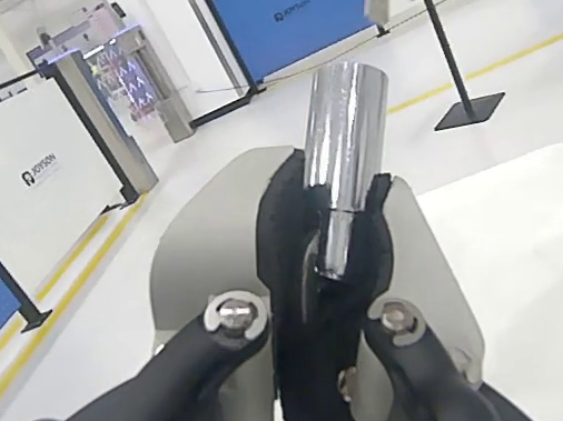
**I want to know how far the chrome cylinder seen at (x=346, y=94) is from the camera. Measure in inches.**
about 5.0 inches

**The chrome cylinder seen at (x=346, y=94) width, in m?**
about 0.017 metres

